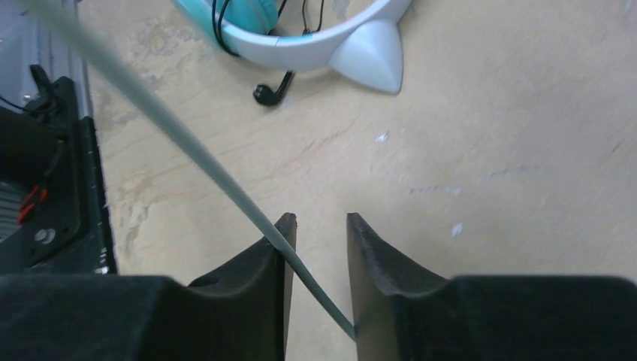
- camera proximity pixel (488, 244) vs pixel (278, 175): pixel (488, 244)
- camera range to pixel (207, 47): 298mm
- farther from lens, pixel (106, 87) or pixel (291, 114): pixel (106, 87)
